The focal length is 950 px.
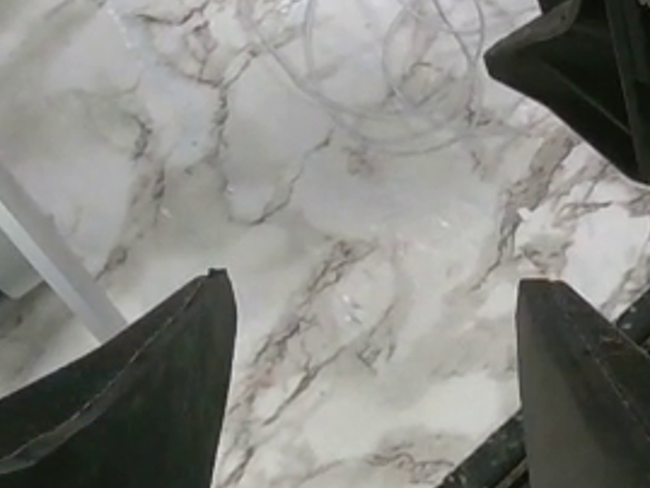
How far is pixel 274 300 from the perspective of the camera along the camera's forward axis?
41.7cm

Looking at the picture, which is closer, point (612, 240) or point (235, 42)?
point (235, 42)

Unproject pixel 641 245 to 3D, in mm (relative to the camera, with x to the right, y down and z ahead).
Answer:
(159, 1, 464)

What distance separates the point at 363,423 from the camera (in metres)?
0.430

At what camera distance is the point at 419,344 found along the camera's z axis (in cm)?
43.5

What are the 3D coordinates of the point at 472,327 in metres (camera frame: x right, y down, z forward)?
(0.069, 0.039, 0.442)

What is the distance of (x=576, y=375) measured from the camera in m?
0.110

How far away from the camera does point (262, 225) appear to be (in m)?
0.414

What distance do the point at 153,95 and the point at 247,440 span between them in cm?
15.2

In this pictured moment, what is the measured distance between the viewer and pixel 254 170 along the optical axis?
412mm

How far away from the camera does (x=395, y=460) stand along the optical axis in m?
0.435

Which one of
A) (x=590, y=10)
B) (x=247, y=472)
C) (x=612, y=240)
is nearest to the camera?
(x=590, y=10)

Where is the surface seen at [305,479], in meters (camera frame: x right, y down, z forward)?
(-0.008, 0.103, 0.425)

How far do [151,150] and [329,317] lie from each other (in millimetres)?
105

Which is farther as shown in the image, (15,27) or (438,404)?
(438,404)

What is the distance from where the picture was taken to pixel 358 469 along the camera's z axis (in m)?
0.431

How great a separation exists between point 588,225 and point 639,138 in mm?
183

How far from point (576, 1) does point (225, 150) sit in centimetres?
19.2

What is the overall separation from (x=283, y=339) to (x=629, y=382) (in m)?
0.325

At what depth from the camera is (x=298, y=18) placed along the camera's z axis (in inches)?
16.28

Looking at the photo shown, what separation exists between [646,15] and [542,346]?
14.0 cm

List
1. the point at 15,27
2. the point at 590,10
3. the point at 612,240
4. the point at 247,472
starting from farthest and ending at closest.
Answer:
the point at 612,240 → the point at 247,472 → the point at 15,27 → the point at 590,10

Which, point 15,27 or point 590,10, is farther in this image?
point 15,27
